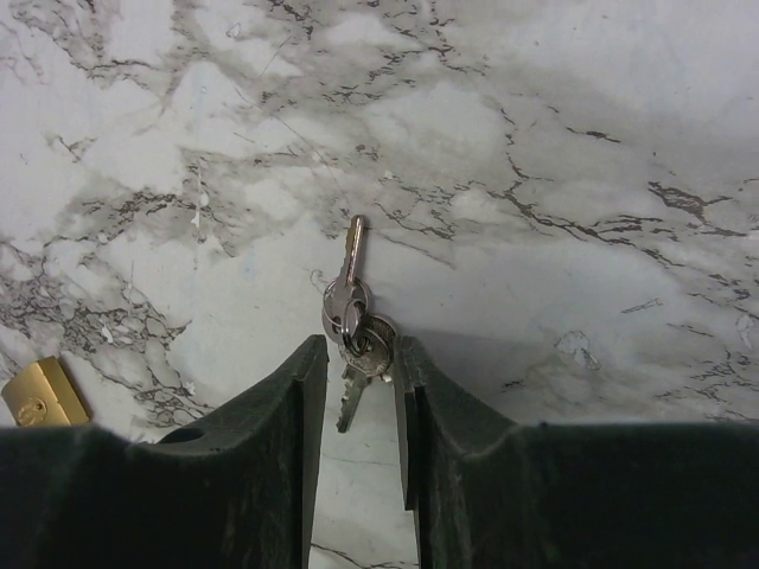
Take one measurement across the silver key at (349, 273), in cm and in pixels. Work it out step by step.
True size ≈ 4.4 cm
Opposite edges: (341, 343), (357, 216)
Apparent size = sqrt((357 - 341)^2 + (343 - 216)^2) = 128 px
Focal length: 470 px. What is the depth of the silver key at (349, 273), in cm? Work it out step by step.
Distance from the camera = focal length * true size / apparent size = 470 * 4.4 / 128 = 16.2 cm
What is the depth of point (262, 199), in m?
0.170
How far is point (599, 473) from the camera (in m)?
0.033
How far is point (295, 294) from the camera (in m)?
0.172
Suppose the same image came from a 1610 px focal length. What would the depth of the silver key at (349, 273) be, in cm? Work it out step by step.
Distance from the camera = focal length * true size / apparent size = 1610 * 4.4 / 128 = 55.3 cm
